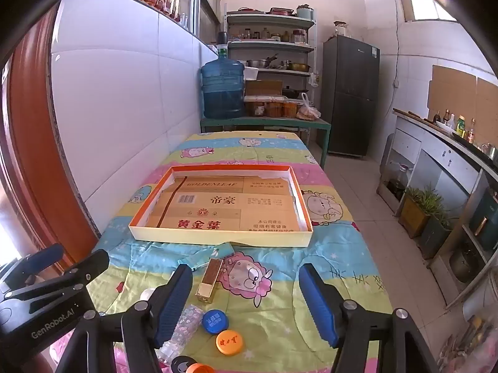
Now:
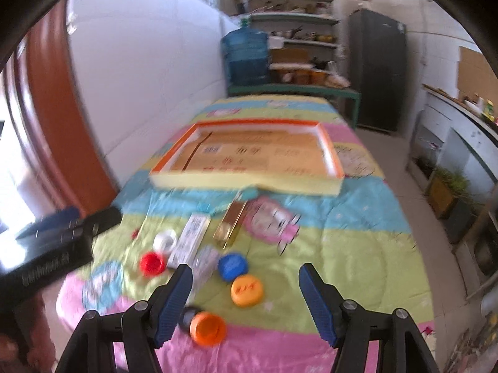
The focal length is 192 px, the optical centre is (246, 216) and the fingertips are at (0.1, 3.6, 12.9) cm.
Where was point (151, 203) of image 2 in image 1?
[132, 256]
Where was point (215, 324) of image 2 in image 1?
[205, 372]
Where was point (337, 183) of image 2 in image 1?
[307, 235]
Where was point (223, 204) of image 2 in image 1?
[201, 261]
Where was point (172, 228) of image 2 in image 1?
[156, 284]
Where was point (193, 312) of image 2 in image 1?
[185, 363]
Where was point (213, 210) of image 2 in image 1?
[193, 266]
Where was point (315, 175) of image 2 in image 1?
[286, 228]
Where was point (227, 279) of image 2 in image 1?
[211, 332]
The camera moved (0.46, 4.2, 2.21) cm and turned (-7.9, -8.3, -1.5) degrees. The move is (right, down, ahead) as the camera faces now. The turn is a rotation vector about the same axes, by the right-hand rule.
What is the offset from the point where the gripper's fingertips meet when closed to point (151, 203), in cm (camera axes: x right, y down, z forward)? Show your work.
In image 1: (132, 256)
Lens distortion: too large to triangulate
Estimated depth ≈ 28.3 cm
Right of the camera ≈ -15.4 cm
Down from the camera ≈ -2.0 cm
Offset = (right, down, depth) - fingertips = (-15.4, -2.0, 28.3) - (0.1, 3.6, 12.9) = (-15.5, -5.6, 15.4) cm
Between the fingers? no
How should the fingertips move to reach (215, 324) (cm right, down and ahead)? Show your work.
In image 1: (205, 372)
Lens distortion: too large to triangulate
Estimated depth ≈ 14.8 cm
Right of the camera ≈ -2.8 cm
Down from the camera ≈ 9.6 cm
Offset = (right, down, depth) - fingertips = (-2.8, 9.6, 14.8) - (0.1, 3.6, 12.9) = (-2.9, 6.0, 1.9) cm
Between the fingers? no
